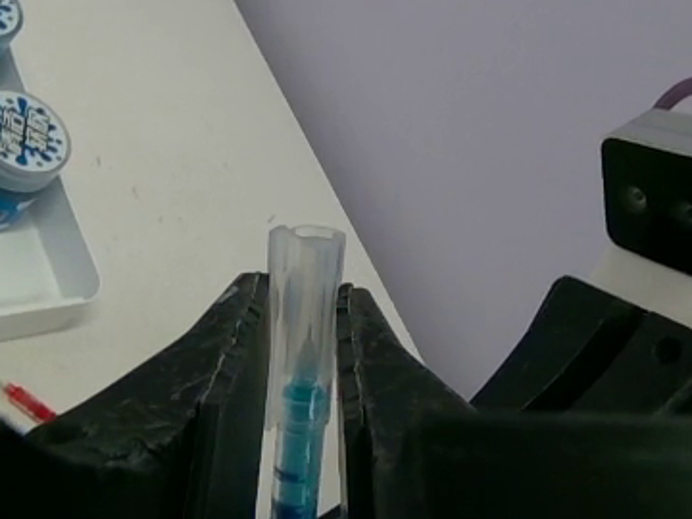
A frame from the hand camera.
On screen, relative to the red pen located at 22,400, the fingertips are higher.
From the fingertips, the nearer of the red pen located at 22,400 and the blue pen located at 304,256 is the blue pen.
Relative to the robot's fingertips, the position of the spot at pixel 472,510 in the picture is lower.
